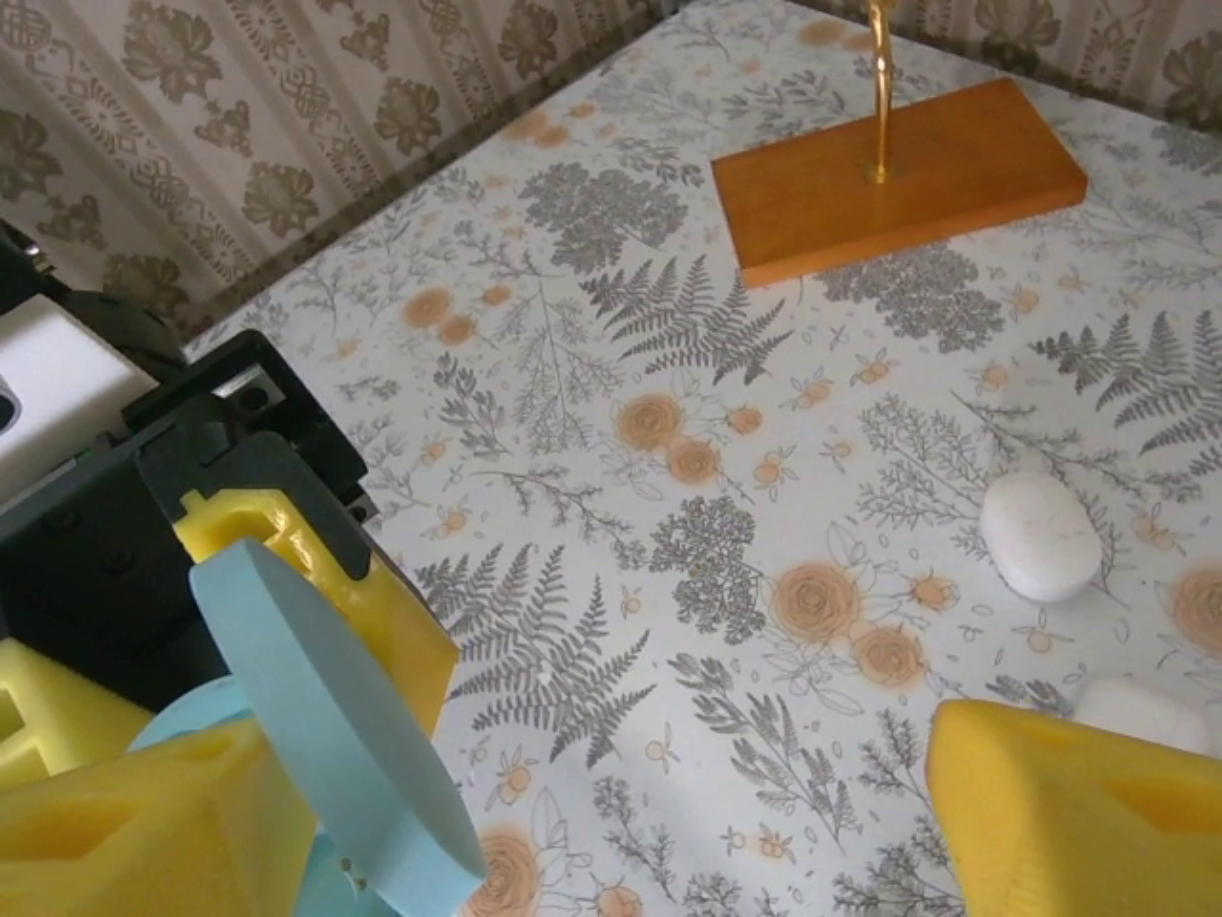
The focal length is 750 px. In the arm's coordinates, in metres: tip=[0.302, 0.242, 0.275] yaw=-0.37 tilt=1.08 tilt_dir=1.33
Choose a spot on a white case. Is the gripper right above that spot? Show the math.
White case: pixel (1041, 537)
Going straight down, the gripper lands at: (773, 911)
Gap right in the picture ~ 0.136 m
Gap up in the picture ~ 0.135 m
Picture right, in the arm's axes = (cos(yaw), sin(yaw)) = (cos(-0.37), sin(-0.37)) = (0.932, -0.362)
Picture up, in the arm's axes = (-sin(yaw), cos(yaw)) = (0.362, 0.932)
Move = gap right * picture right + gap up * picture up = 0.136 * (0.932, -0.362) + 0.135 * (0.362, 0.932) = (0.176, 0.077) m
Goal = tip + move = (0.302, 0.242) + (0.176, 0.077) = (0.478, 0.319) m
Length of the move = sqrt(0.176**2 + 0.077**2) = 0.192 m
Lined up (within 0.02 m)? 0.192 >= 0.02, so no
